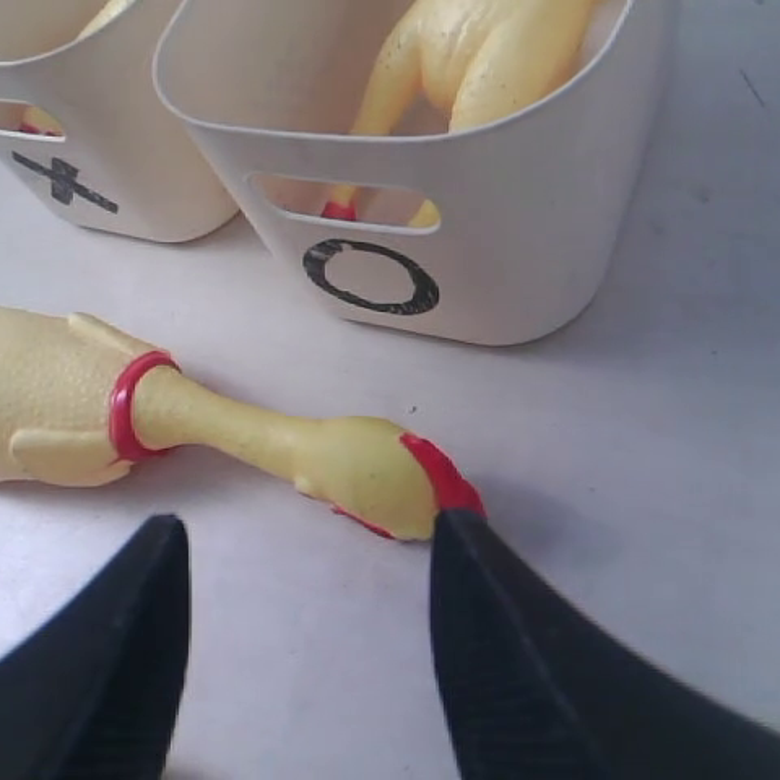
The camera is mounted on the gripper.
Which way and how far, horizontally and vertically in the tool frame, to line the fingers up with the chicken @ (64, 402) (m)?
0.107 meters to the left, 0.073 meters down

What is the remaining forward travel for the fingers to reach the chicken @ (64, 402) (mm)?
approx. 230 millimeters

